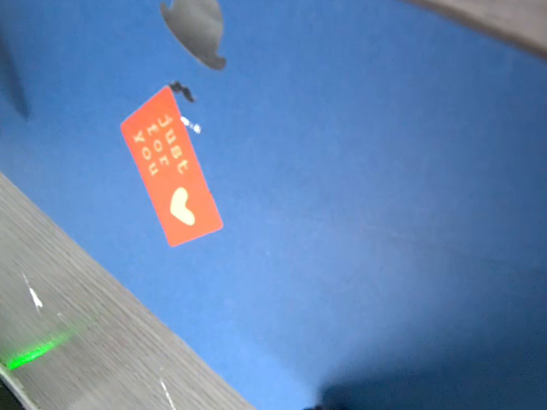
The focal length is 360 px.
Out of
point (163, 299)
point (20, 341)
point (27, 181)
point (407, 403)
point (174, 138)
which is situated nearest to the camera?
point (407, 403)

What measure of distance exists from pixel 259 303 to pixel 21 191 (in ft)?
0.441

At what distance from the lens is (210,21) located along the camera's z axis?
0.269 feet

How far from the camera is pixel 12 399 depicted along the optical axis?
0.284m

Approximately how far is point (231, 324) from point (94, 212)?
6.5 centimetres

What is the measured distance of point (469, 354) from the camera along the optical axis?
2.47 inches

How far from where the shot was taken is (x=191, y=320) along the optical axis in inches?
4.74

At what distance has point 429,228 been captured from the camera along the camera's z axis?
6.2 centimetres

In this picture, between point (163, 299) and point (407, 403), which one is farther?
point (163, 299)

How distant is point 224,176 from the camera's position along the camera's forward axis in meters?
0.091

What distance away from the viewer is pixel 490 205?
0.180 ft

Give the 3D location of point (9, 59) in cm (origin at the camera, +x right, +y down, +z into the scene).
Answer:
(-8.8, -4.6, 14.3)

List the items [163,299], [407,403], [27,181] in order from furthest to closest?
[27,181] > [163,299] > [407,403]

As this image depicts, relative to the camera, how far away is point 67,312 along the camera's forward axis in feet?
0.612

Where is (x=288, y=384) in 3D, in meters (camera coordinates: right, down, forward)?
(0.005, 0.046, 0.098)

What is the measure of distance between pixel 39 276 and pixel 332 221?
175mm

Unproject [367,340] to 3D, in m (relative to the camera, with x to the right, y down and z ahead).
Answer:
(0.021, 0.029, 0.077)

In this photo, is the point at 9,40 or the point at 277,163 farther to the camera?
the point at 9,40

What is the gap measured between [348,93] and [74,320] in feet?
0.564

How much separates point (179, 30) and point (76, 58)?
4.6 cm

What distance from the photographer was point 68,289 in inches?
6.98

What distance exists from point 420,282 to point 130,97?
0.287ft
